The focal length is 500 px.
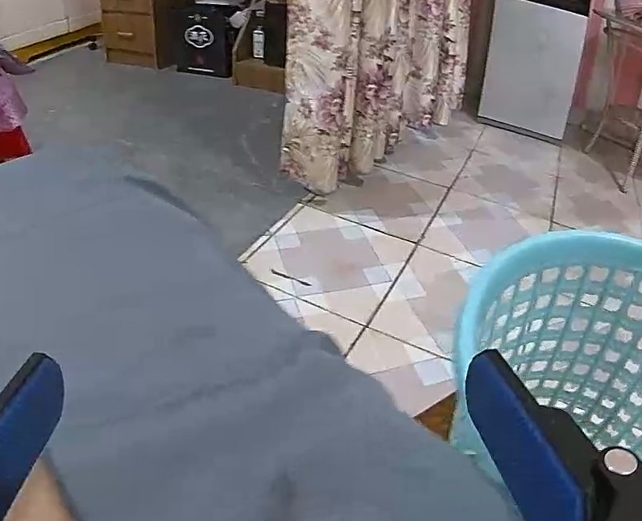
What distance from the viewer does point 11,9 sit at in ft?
6.623

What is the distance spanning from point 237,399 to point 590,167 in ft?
5.613

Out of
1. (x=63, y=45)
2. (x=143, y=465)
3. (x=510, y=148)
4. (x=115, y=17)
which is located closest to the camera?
(x=143, y=465)

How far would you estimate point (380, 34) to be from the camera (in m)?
1.069

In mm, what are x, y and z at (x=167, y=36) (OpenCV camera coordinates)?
(-684, -1021, 2032)

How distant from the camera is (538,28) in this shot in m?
1.478

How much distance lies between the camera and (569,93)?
1563mm

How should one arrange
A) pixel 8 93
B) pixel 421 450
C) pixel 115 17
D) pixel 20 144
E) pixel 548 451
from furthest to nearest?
pixel 115 17 → pixel 20 144 → pixel 8 93 → pixel 421 450 → pixel 548 451

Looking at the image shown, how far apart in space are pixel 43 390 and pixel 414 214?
3.947ft

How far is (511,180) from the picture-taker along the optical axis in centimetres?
143.2

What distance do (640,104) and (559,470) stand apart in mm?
2122

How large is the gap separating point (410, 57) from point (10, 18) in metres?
2.160

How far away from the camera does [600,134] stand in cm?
175.6

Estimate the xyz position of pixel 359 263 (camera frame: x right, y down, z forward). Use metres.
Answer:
(0.084, 0.007, 1.085)

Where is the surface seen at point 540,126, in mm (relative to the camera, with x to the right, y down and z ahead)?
(829, -476, 1684)

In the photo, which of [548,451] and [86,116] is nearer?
[548,451]

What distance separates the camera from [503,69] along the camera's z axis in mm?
1625

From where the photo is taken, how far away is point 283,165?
1.198 metres

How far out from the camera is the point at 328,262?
1083mm

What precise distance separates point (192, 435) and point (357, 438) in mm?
72

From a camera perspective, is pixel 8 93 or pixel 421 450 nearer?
pixel 421 450

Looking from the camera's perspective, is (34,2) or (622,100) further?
(34,2)

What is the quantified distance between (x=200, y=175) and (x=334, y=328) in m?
0.654
